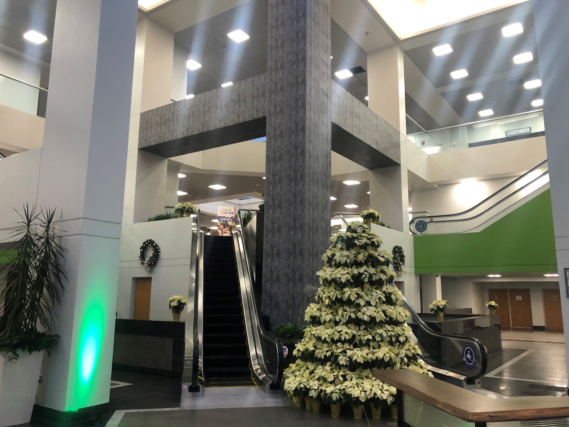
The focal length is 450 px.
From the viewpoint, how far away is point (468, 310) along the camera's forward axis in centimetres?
1488

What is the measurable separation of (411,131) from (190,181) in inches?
331

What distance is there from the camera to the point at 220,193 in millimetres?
19797

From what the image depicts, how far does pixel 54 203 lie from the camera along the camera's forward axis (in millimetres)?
5359

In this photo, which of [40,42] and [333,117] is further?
[40,42]

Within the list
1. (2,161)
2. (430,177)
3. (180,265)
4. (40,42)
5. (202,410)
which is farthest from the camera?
(430,177)

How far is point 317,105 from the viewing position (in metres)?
9.17

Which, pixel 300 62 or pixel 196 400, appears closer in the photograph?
pixel 196 400

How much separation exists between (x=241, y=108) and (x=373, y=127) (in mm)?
3853

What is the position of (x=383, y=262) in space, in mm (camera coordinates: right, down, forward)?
(1279, 625, 5730)

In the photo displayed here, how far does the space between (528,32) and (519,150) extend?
359 cm

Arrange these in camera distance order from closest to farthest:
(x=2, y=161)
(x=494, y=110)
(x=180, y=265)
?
(x=2, y=161), (x=180, y=265), (x=494, y=110)

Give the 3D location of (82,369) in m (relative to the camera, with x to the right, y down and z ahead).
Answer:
(-2.18, 1.69, 4.80)

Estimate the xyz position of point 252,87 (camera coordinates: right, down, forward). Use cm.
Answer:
(-72, -283, 995)

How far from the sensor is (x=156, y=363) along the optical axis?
816 cm

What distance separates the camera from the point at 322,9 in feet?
32.4

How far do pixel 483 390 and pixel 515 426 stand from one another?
3.85 meters

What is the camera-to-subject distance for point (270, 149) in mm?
9180

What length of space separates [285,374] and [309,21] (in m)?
7.06

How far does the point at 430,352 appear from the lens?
25.3 feet

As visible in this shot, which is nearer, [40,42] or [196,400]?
[196,400]

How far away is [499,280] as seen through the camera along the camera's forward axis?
57.4 ft

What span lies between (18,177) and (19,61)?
10702 mm
